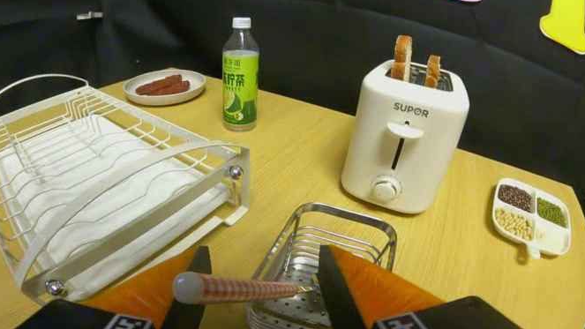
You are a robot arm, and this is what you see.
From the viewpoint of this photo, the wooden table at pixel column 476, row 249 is 28 centimeters away.
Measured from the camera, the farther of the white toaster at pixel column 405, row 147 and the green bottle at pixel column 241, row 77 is the green bottle.
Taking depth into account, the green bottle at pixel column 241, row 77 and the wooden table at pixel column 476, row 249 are 42 centimeters apart.
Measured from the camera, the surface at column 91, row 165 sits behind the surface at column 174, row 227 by 8 centimeters.
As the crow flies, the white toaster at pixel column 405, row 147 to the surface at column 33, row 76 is 104 centimeters.
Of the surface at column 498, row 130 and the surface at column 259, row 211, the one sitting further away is the surface at column 498, row 130.
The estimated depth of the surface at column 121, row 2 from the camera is 68 centimeters.
